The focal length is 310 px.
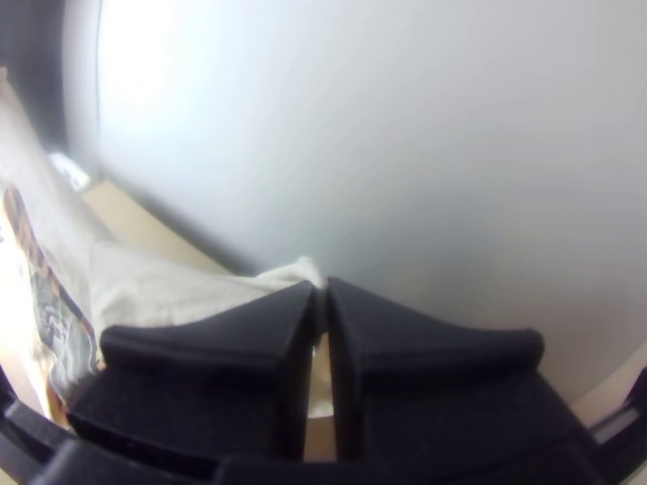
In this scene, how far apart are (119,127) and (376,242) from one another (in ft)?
2.992

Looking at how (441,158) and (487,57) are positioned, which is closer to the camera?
(487,57)

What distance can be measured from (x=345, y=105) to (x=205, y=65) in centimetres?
33.7

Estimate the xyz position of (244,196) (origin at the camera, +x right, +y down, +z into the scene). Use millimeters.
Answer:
(-178, -103, 679)

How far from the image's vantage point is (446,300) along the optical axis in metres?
0.572

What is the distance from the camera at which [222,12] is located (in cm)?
45.8

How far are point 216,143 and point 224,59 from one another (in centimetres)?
19.3

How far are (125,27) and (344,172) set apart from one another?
79.2 cm

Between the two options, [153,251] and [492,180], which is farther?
[153,251]

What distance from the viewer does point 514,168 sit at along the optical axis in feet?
1.275

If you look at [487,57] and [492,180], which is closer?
[487,57]

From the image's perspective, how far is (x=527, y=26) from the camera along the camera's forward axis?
0.883 feet

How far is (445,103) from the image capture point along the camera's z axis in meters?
0.390

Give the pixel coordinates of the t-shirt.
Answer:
(153, 288)

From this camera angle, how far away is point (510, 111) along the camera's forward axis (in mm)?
350

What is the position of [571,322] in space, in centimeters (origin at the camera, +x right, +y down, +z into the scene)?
(49.8, 18.2, 46.2)

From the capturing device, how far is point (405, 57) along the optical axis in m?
0.378

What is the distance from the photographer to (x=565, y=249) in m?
0.405
